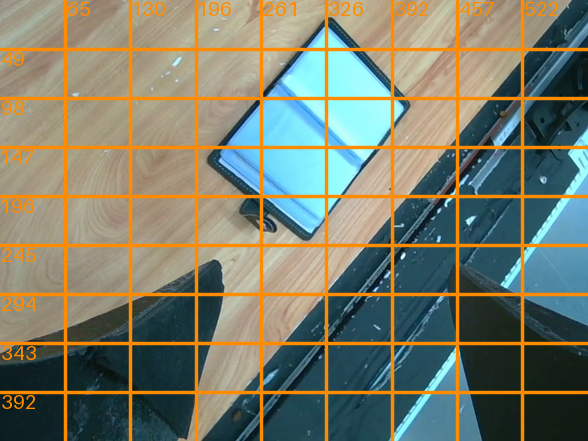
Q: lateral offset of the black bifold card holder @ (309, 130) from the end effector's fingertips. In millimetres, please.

23 mm left.

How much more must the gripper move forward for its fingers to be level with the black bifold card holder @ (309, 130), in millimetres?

178 mm.

